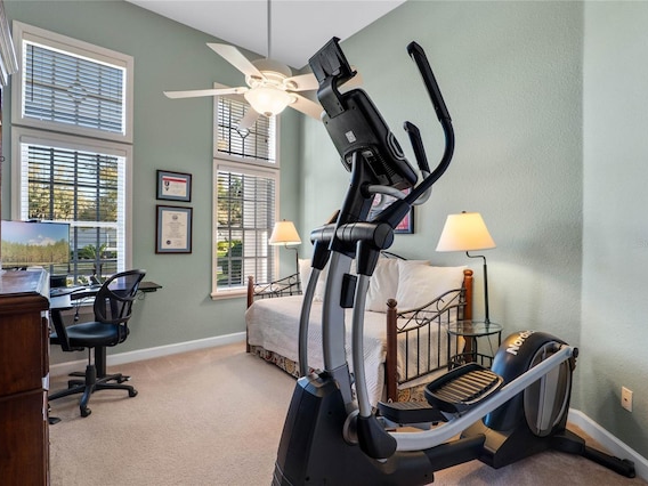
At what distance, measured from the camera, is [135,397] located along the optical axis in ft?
8.89

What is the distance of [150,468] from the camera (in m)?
1.89

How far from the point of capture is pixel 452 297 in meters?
2.88

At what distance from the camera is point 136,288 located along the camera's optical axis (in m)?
2.79

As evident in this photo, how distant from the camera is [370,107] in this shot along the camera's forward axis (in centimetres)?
130

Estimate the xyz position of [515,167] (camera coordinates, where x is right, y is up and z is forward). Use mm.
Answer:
(1471, 585, 2728)

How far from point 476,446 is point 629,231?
4.82ft

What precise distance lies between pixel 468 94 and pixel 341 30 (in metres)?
1.87

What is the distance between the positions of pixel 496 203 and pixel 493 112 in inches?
29.4

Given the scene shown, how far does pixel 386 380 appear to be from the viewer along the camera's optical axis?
2.32 metres

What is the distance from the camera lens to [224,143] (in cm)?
423

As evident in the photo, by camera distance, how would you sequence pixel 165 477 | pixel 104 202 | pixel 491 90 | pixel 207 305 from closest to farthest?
1. pixel 165 477
2. pixel 491 90
3. pixel 104 202
4. pixel 207 305

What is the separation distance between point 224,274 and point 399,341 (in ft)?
8.40

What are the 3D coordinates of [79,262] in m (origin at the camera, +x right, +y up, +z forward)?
(-2.37, -0.19, 3.30)

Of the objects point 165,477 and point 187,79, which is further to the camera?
point 187,79

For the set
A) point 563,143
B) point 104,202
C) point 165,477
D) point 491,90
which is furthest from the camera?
point 104,202

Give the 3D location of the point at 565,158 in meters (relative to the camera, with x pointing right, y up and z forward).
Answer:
(1.65, 0.58, 2.44)

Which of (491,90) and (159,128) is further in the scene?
(159,128)

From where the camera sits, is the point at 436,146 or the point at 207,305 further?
the point at 207,305

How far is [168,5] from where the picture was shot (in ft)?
11.6

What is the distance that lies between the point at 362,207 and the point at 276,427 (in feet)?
5.57

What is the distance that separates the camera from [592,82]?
7.42 feet

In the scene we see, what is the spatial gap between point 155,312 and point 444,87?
3662mm
